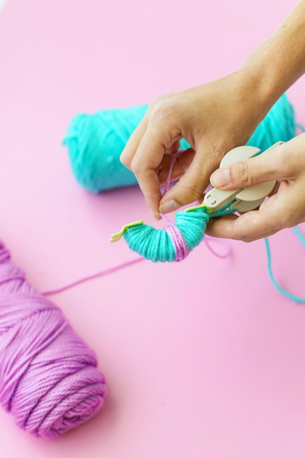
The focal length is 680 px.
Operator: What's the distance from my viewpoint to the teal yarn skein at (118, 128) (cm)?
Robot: That's 61.9 centimetres.
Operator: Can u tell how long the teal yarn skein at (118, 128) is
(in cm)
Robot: My estimate is 20.8 centimetres.
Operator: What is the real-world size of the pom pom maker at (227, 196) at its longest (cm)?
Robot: It measures roughly 14.1 centimetres.
